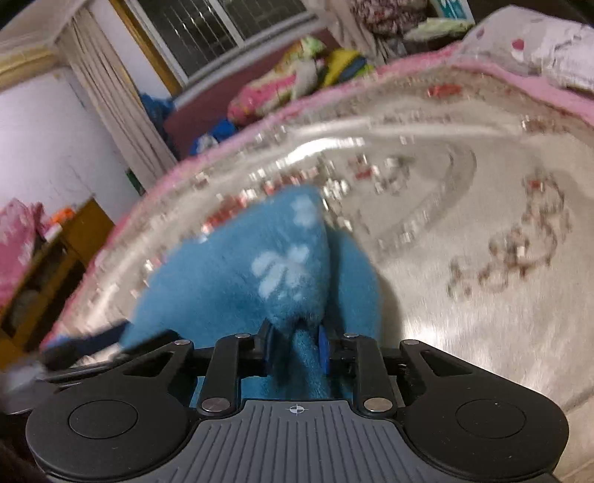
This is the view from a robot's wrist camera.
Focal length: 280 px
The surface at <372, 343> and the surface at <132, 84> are 2791mm apart.
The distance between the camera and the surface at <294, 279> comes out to 142mm.
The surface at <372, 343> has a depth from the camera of 89mm.
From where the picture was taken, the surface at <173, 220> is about 617mm away.
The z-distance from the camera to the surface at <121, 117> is 1850mm.
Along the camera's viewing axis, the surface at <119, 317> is 397mm out.
